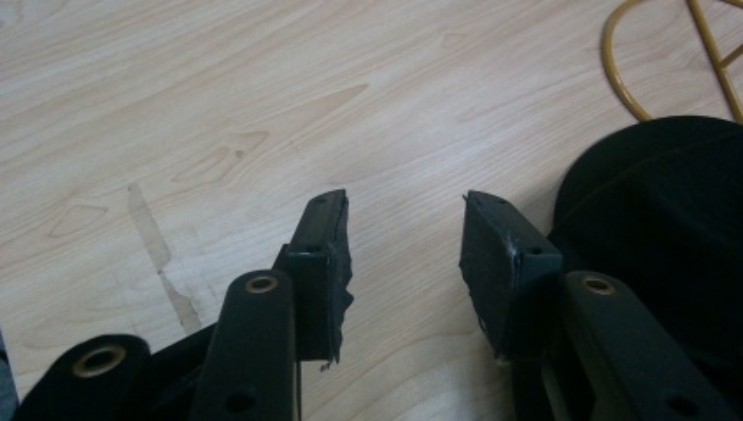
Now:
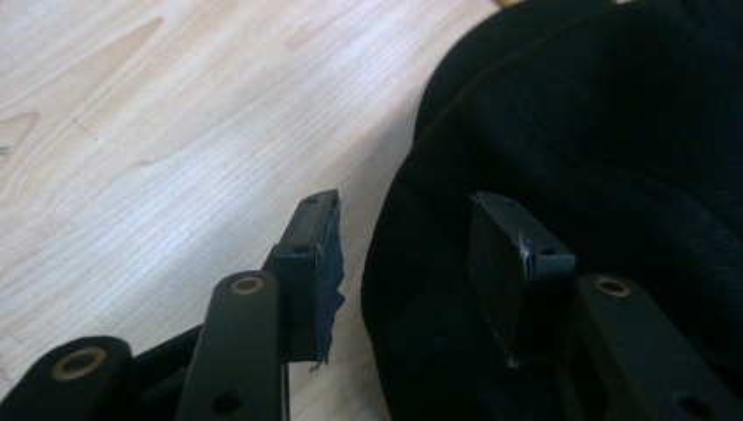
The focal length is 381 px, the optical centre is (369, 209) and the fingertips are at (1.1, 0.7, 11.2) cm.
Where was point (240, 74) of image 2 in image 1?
[418, 133]
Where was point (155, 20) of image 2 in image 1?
[363, 84]
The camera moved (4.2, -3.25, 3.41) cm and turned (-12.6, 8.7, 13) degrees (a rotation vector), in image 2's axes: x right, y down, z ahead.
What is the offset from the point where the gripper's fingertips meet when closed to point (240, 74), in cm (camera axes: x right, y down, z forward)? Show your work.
In image 1: (418, 133)
Lens distortion: small
With the camera's turn undone = (418, 133) rotated by (12.6, -8.7, -13) degrees = (332, 38)
Disparity in x = 332 - 240 = 92 px
Pixels from centre = 332 - 369 = -37 px
Depth = (focal length * move right - pixels from centre * move ahead) / disparity = (381 * 4.2 - (-37) * 3.41) / 92 = (1600.2 - (-126.17)) / 92 = 1726.37 / 92 = 18.8 cm
Right of the camera = (x - centre x) * depth / focal length = (240 - 369) * 18.8 / 381 = -6.4 cm
Down from the camera = (y - centre y) * depth / focal length = (74 - 209) * 18.8 / 381 = -6.7 cm
Offset = (right, down, depth) - fingertips = (-6.4, -6.7, 18.8) - (1.1, 0.7, 11.2) = (-7.5, -7.4, 7.6) cm
Between the fingers? no
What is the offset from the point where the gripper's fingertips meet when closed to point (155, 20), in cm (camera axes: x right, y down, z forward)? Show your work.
In image 1: (363, 84)
Lens distortion: small
With the camera's turn undone = (363, 84) rotated by (12.6, -8.7, -13) degrees = (259, -9)
Disparity in x = 259 - 155 = 104 px
Pixels from centre = 259 - 369 = -110 px
Depth = (focal length * move right - pixels from centre * move ahead) / disparity = (381 * 4.2 - (-110) * 3.41) / 104 = (1600.2 - (-375.1)) / 104 = 1975.3 / 104 = 19.0 cm
Right of the camera ~ -10.8 cm
Down from the camera ~ -9.6 cm
Offset = (right, down, depth) - fingertips = (-10.8, -9.6, 19.0) - (1.1, 0.7, 11.2) = (-11.9, -10.3, 7.8) cm
Between the fingers? no
